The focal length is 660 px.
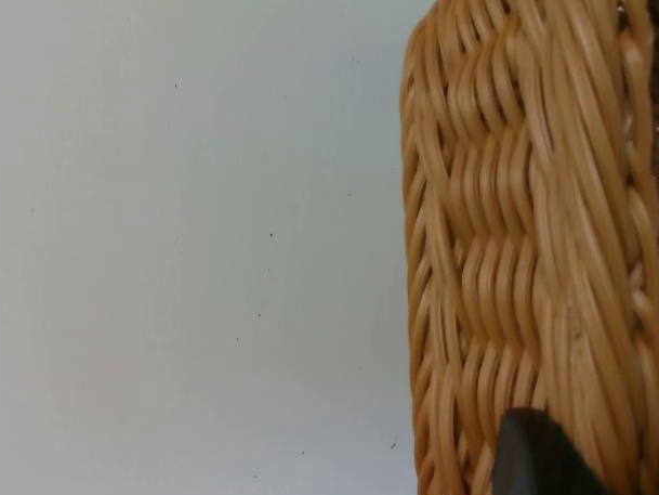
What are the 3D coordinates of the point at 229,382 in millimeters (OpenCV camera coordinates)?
(-40, 54, 264)

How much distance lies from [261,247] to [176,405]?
0.233 ft

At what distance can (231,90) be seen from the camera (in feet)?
0.92

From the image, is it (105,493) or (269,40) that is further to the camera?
(269,40)

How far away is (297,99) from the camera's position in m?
0.29

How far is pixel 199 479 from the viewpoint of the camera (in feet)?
0.83

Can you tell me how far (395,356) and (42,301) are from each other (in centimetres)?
14.8

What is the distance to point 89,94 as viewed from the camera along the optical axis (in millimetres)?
254

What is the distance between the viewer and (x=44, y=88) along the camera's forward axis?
0.25 meters

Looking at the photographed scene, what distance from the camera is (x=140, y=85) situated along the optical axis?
0.26 meters

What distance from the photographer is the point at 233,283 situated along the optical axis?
26.9cm

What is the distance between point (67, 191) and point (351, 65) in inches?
5.37

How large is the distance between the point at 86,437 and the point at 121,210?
0.274ft

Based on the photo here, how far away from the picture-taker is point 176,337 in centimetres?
25.7

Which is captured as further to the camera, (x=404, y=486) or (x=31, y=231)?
(x=404, y=486)

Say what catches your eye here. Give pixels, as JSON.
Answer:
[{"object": "woven basket wall", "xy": [502, 241]}]

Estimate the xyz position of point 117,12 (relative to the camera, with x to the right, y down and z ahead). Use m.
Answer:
(-0.082, -0.091, 0.263)
